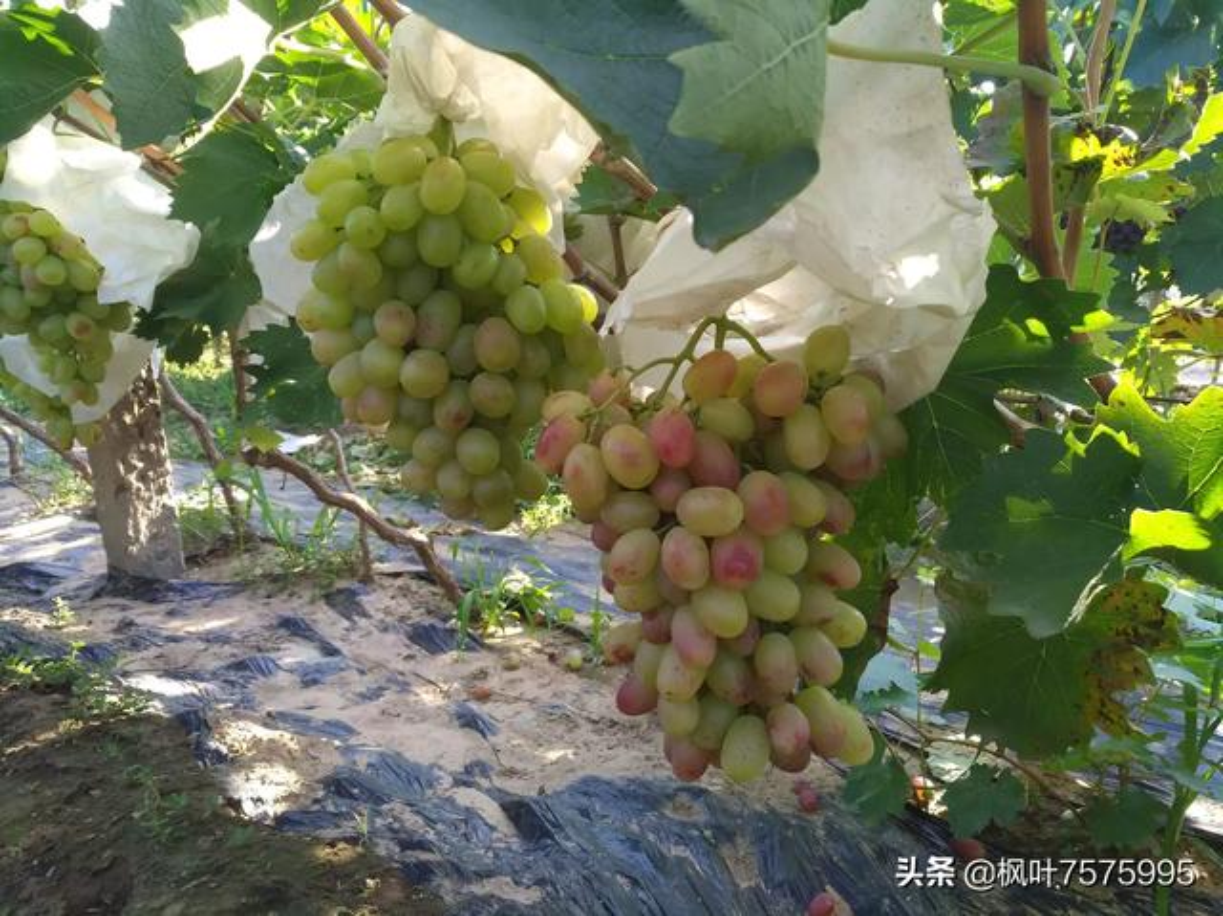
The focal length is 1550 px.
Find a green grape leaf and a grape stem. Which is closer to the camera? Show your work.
Green grape leaf: pixel (1048, 668), depth ≈ 85.4 cm
Grape stem: pixel (950, 64), depth ≈ 58.5 cm
Depths: 58.5 < 85.4
Closer to the camera: grape stem
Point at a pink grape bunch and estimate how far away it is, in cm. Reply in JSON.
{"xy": [730, 545], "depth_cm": 65.0}
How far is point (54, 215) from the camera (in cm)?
112.7
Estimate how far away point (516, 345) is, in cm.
71.4
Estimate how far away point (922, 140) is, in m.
0.618
